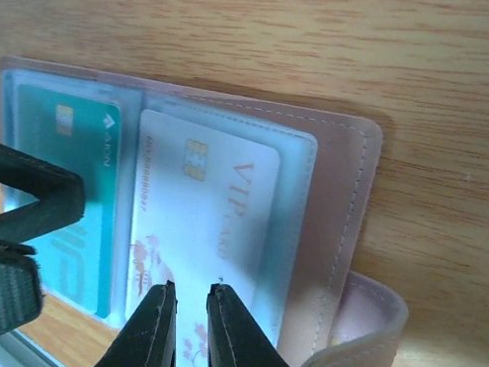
To point the jaws dead-on at the card holder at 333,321, how much should they move horizontally and vertically in the gripper's frame? Answer in a sentence. Jog 0.039 m right and 0.012 m down.
Q: how far are the fingertips from the teal card at 69,131? Tell me briefly. Around 0.081 m to the teal card at 69,131.
In gripper terms, how much left/right and up/down until the tool tip points at the white credit card at 205,180? Answer in a sentence. Move 0.004 m right and 0.019 m up.
I need the approach-axis distance from the fingertips to the white credit card at 205,180. Tell me briefly. 0.030 m ahead.
